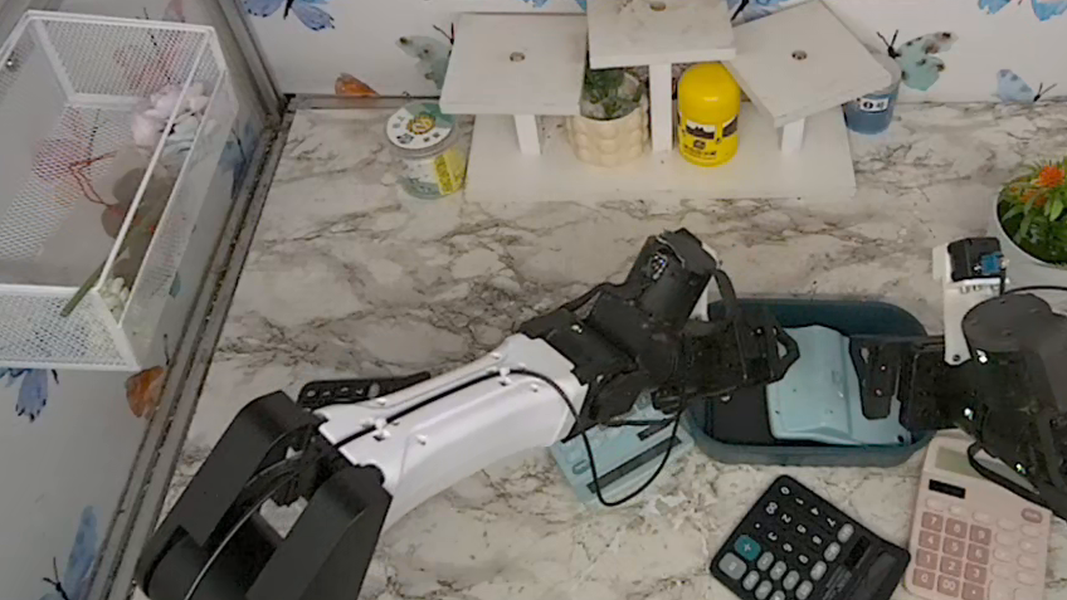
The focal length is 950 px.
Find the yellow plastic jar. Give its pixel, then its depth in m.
(709, 92), 1.077 m
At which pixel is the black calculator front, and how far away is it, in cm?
(813, 569), 83.6 cm
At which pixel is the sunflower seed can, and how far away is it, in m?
(429, 145), 1.077 m
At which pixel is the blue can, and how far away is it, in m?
(866, 115), 1.179 m
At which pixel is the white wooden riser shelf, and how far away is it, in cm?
(692, 101), 108.7 cm
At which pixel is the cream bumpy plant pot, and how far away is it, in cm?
(613, 116), 113.1 cm
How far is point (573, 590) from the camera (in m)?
0.85
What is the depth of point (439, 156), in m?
1.09
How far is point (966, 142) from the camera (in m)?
1.20
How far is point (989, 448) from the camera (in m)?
0.65
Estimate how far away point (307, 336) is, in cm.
102.0
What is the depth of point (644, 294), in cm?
68.3
